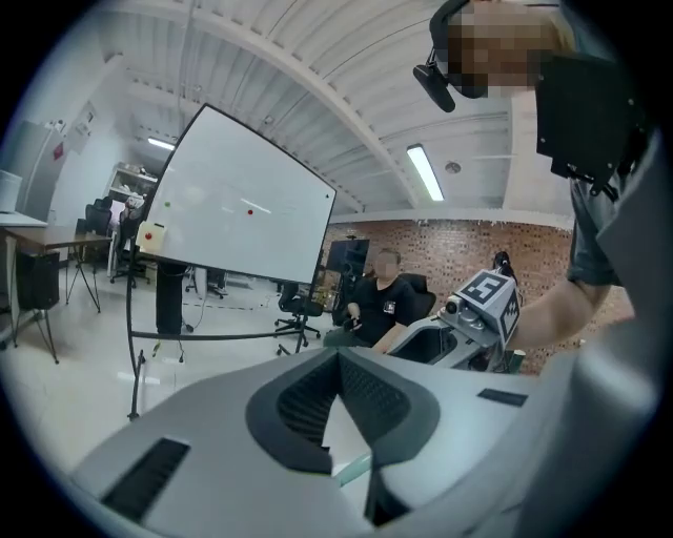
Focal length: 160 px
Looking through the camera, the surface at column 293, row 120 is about 8 feet away.
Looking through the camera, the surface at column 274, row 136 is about 9 feet away.
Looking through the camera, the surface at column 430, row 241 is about 12 feet away.
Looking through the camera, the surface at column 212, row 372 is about 4 feet away.
